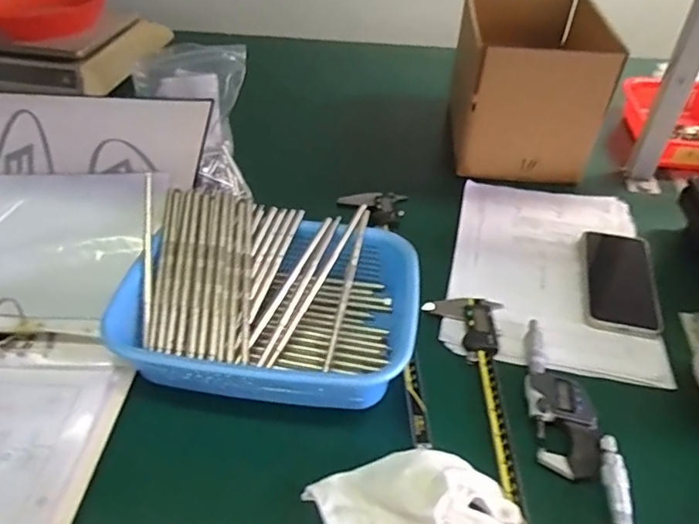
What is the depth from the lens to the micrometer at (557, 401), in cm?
51.4
